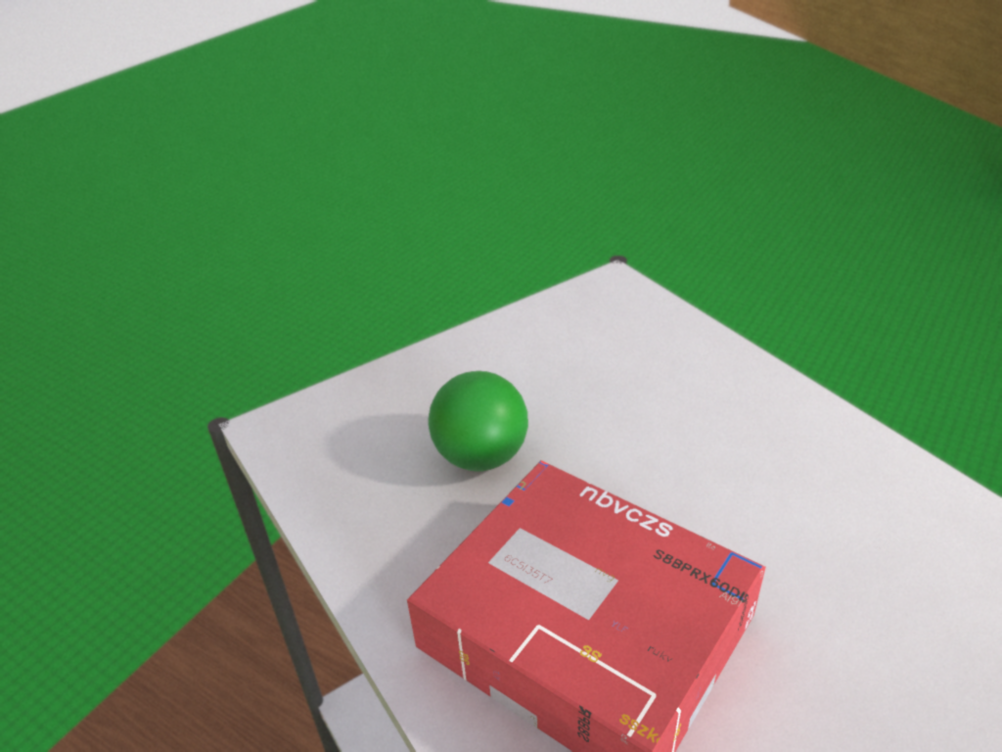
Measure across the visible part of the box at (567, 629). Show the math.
True size: about 7.7 cm
Endpoints: (519, 714), (638, 507)
Apparent size = sqrt((638 - 519)^2 + (714 - 507)^2) = 239 px
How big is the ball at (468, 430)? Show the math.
True size: about 3.8 cm
Endpoints: (443, 456), (513, 386)
Apparent size = sqrt((513 - 443)^2 + (456 - 386)^2) = 99 px
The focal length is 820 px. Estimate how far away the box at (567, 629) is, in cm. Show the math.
Depth = focal length * true size / apparent size = 820 * 7.7 / 239 = 26.4 cm
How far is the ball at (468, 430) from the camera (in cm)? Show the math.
Depth = focal length * true size / apparent size = 820 * 3.8 / 99 = 31.5 cm
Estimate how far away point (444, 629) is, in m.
0.247
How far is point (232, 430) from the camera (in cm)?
35.8
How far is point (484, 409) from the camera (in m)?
0.306
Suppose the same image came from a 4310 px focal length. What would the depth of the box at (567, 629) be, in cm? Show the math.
Depth = focal length * true size / apparent size = 4310 * 7.7 / 239 = 138.9 cm
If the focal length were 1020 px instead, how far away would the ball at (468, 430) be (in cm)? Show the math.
Depth = focal length * true size / apparent size = 1020 * 3.8 / 99 = 39.2 cm
